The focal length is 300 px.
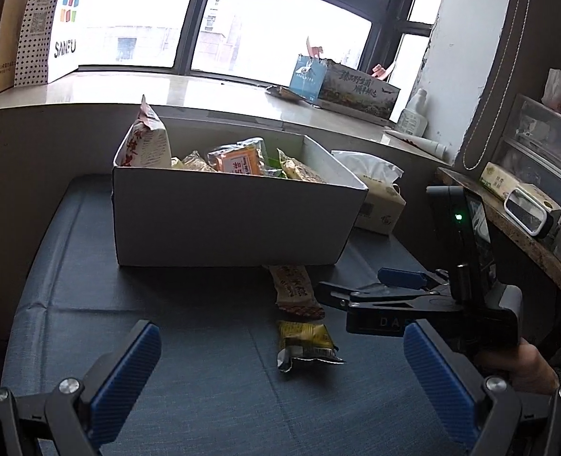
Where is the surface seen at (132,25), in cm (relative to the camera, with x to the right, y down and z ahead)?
(-50.1, -68.8, 72.6)

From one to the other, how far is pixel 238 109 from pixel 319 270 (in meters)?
0.33

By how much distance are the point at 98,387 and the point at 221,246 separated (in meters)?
0.26

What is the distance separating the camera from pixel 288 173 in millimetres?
382

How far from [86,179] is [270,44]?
83.0 centimetres

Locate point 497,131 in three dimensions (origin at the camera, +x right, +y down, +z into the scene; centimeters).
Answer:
(68.0, -31.3, 70.7)

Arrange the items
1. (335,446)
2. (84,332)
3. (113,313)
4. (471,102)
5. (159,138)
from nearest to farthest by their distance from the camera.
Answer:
(335,446) < (84,332) < (113,313) < (159,138) < (471,102)

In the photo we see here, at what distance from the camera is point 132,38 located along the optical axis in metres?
0.76

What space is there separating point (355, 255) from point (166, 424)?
350 millimetres

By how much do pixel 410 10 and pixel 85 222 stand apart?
130.0 cm

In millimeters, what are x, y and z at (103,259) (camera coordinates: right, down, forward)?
(-205, 35, 295)

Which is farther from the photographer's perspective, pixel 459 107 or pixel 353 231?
pixel 459 107

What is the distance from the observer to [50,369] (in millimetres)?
170

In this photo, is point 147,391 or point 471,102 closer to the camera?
point 147,391

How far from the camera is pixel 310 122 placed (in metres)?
0.58

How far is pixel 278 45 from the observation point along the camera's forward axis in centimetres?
94.5

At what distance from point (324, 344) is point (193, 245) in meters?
0.17

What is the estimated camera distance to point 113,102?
40.0cm

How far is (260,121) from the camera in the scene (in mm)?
512

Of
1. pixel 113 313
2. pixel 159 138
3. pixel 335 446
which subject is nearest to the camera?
pixel 335 446

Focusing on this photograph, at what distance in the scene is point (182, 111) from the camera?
453mm

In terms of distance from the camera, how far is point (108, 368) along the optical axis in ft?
0.24

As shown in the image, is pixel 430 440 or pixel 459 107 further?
pixel 459 107
